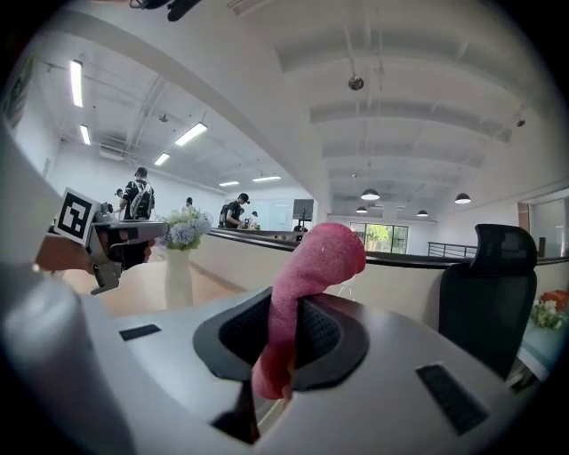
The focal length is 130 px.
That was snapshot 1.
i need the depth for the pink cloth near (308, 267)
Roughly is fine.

9 centimetres

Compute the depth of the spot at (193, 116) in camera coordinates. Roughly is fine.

222 centimetres

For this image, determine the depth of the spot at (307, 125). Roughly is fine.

251 centimetres

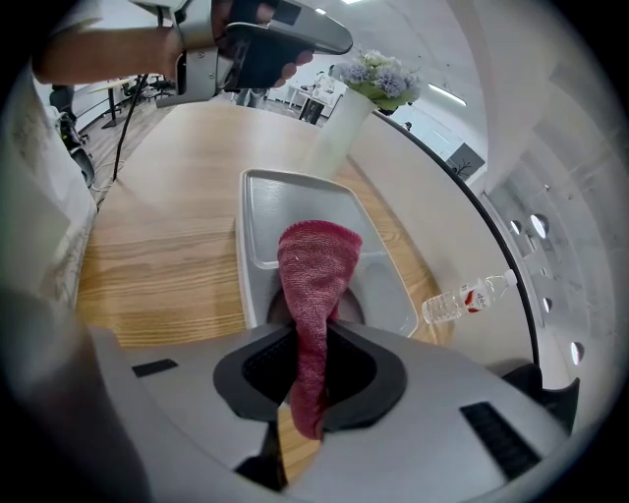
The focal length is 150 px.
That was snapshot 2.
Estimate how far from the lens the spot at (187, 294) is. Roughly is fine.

14 centimetres

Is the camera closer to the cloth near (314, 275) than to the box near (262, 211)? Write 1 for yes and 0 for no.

1

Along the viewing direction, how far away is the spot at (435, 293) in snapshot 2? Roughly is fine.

38 centimetres

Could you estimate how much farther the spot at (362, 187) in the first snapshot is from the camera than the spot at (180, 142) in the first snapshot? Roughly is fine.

249 centimetres

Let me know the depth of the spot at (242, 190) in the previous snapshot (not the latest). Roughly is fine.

602 centimetres

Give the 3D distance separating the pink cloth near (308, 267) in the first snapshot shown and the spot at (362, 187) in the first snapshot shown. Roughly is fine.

578 centimetres

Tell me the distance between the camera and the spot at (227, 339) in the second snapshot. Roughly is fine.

7 centimetres

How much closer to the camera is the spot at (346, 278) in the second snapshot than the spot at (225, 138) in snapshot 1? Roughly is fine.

301 centimetres

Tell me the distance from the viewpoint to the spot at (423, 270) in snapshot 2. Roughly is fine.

41 centimetres

